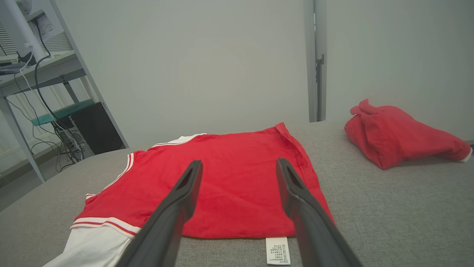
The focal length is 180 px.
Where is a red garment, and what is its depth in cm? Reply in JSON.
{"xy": [239, 211], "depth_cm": 25.3}
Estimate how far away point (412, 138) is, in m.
0.266
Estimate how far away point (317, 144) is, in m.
0.371
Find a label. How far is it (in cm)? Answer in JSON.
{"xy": [277, 243], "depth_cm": 21.1}
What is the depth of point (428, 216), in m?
0.197
